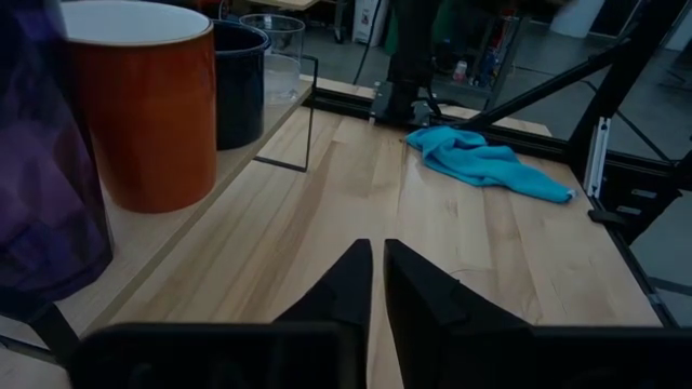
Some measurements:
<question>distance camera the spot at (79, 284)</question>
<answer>188 mm.</answer>
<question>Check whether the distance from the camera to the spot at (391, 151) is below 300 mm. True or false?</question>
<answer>False.</answer>
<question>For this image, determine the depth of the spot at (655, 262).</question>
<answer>2001 mm.</answer>
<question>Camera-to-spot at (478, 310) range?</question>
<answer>62 mm.</answer>
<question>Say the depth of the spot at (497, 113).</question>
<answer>720 mm.</answer>
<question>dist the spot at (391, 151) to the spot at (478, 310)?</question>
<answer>618 mm.</answer>
